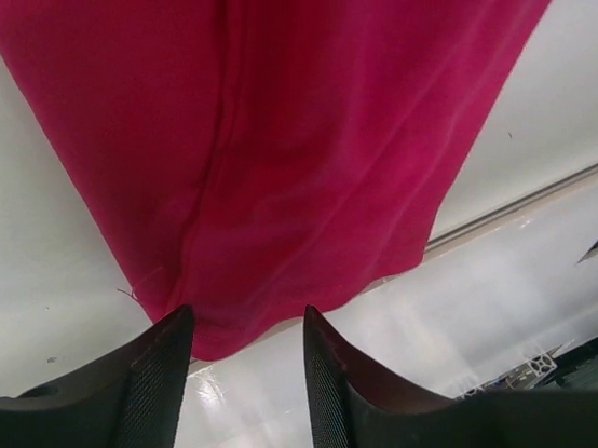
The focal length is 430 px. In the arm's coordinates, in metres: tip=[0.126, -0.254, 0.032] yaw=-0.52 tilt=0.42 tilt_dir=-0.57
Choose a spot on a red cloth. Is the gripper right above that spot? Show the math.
Red cloth: at (260, 151)
Where the gripper would land: (240, 299)
Error right in the picture: about 0.011 m
Error up in the picture: about 0.058 m
Picture right, in the arm's axes = (cos(yaw), sin(yaw)) = (cos(-0.52), sin(-0.52)) = (0.868, -0.497)
Picture up, in the arm's axes = (-sin(yaw), cos(yaw)) = (0.497, 0.868)
Move = error right * picture right + error up * picture up = 0.011 * (0.868, -0.497) + 0.058 * (0.497, 0.868) = (0.038, 0.045) m
New position = tip + move = (0.126, -0.254) + (0.038, 0.045) = (0.164, -0.209) m
Distance to move = sqrt(0.038^2 + 0.045^2) = 0.059 m
Lined up (within 0.02 m)? 0.059 >= 0.02, so no
